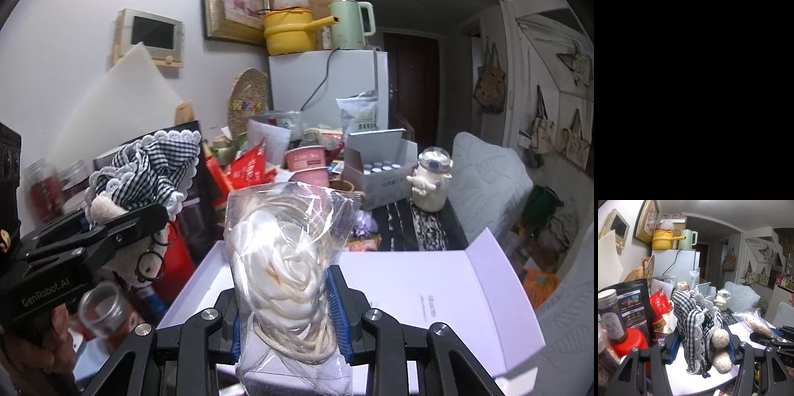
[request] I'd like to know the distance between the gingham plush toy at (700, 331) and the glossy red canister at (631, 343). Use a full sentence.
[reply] The 3D distance between the gingham plush toy at (700, 331) and the glossy red canister at (631, 343) comes to 19.7 centimeters.
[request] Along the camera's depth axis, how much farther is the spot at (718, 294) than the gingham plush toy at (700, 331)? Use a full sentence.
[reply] The additional distance from the camera to the spot at (718, 294), beyond the gingham plush toy at (700, 331), is 60.0 centimeters.
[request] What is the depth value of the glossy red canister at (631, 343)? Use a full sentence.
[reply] As far as I can tell, the glossy red canister at (631, 343) is 16.2 centimeters from the camera.
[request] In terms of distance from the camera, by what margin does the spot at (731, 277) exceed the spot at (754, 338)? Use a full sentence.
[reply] Relative to the camera, the spot at (731, 277) is deeper than the spot at (754, 338) by 203.9 centimeters.
